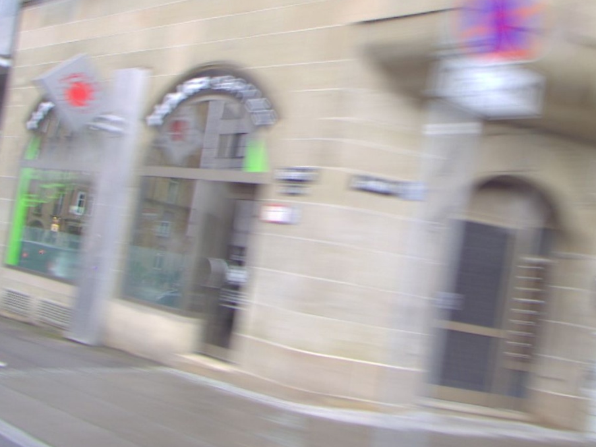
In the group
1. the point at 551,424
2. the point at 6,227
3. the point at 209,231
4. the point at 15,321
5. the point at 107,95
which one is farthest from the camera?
the point at 6,227

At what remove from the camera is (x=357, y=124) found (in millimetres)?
7072

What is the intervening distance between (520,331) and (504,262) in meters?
0.81

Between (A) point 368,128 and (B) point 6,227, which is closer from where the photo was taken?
(A) point 368,128

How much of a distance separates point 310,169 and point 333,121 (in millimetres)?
552

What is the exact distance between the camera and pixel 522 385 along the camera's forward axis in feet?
23.7

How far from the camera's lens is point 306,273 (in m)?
7.08

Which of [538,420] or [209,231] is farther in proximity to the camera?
[209,231]

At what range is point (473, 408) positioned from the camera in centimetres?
708

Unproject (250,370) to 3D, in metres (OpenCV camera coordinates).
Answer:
(-0.54, 1.61, 7.43)

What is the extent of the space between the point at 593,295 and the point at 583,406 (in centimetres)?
121

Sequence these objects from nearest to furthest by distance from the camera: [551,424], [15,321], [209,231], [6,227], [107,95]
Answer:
[551,424]
[209,231]
[107,95]
[15,321]
[6,227]

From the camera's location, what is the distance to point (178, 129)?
10159 millimetres

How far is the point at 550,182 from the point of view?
6.98 m

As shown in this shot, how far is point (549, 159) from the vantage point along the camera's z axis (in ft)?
22.9

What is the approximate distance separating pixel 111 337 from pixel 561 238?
20.3 feet

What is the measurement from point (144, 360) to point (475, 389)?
14.3 ft

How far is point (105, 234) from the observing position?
31.8ft

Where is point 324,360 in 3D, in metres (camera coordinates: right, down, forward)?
(0.28, 1.40, 6.87)

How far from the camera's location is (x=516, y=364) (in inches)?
282

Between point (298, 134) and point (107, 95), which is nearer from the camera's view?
point (298, 134)

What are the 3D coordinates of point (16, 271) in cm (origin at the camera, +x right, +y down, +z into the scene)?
(-466, 82, 1173)

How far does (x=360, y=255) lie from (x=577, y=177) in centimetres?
256
